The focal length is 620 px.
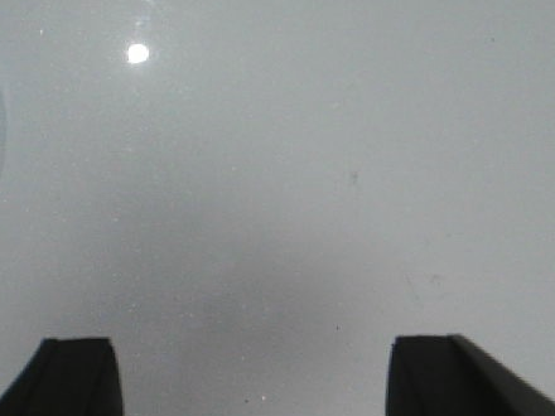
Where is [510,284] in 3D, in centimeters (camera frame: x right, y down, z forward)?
(11.0, 3.6, 30.3)

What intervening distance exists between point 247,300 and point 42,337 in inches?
3.89

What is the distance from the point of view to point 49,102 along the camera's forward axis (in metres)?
0.32

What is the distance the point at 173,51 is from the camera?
0.33m

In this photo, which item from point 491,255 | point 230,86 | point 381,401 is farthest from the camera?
point 230,86

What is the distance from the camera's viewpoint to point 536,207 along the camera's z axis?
1.030ft

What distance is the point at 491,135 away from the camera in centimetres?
32.4

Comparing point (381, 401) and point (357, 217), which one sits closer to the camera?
point (381, 401)

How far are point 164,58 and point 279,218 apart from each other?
4.25 inches

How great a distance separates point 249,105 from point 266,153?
2.8 centimetres

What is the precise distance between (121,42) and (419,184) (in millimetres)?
175

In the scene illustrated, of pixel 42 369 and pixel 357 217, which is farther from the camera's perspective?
pixel 357 217

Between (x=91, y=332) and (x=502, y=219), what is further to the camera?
(x=502, y=219)

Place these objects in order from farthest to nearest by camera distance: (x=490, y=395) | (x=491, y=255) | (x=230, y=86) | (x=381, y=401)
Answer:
(x=230, y=86) → (x=491, y=255) → (x=381, y=401) → (x=490, y=395)

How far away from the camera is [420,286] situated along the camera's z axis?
0.990ft

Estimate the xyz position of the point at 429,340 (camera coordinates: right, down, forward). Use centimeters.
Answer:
(2.6, 2.3, 10.8)

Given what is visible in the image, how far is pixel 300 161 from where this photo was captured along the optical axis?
31.8cm

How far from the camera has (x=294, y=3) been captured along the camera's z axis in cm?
34.4

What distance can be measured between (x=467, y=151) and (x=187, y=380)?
7.02 inches

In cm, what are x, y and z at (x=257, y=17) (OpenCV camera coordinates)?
(-1.1, -10.4, 34.1)

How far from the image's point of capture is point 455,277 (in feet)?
0.99

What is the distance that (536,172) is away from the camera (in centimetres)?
31.9

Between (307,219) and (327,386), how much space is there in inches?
3.14
